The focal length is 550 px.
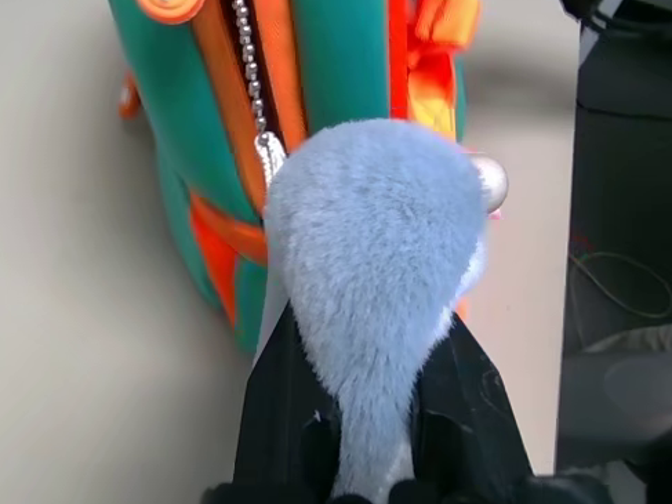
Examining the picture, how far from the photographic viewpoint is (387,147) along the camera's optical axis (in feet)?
0.321

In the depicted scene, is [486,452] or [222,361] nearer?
[486,452]

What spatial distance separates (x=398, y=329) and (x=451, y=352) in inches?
0.42

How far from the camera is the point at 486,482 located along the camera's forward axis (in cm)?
6.9

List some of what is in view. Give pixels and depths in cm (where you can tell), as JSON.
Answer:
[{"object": "silver bead chain", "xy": [247, 37]}, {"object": "grey-white plush shark charm", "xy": [374, 209], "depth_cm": 9.4}]

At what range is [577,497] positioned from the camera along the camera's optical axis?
0.063 m

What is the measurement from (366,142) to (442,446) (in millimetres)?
54

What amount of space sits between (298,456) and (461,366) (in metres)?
0.032

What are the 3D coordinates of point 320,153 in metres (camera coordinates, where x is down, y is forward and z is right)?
(-0.018, 0.101, -0.003)

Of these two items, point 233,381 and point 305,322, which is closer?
point 305,322

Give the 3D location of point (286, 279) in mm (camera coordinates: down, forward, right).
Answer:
(5, 96, -9)

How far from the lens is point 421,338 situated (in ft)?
0.296

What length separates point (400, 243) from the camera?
91 mm

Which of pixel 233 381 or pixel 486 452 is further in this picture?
pixel 233 381

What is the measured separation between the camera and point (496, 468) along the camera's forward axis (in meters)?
0.071

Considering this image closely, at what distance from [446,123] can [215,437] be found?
0.575 ft

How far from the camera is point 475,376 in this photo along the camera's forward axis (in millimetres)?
88

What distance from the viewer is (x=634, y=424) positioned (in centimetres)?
40.7
